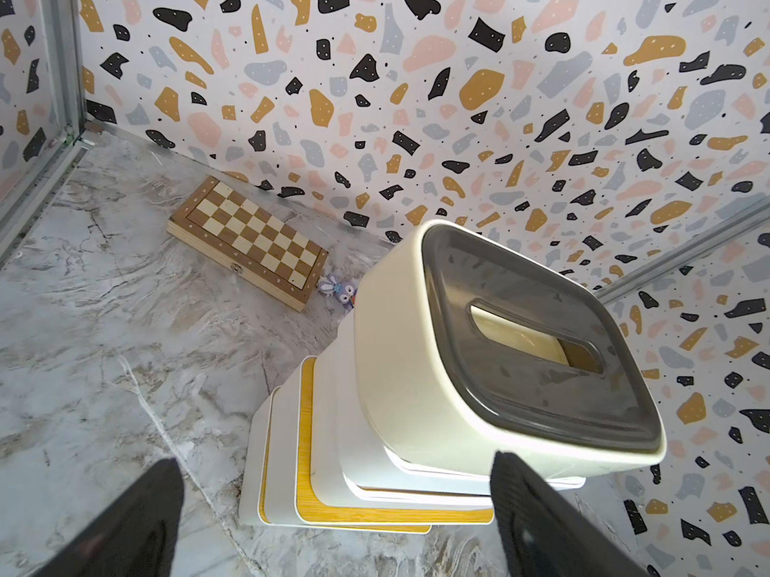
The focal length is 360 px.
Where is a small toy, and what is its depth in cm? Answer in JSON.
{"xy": [338, 291], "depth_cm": 62.1}
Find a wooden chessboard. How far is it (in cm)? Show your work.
Position in the image: (248, 241)
Edge pixels: (186, 201), (315, 281)
Size in the image = √((315 - 186)² + (281 - 201)²) = 152 px
Physical size ≈ 23.5 cm
Depth = focal length · physical size / size in the image = 360 · 23.5 / 152 = 55.7 cm
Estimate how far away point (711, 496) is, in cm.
66.3
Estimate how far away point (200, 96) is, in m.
0.580
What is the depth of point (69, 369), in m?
0.408
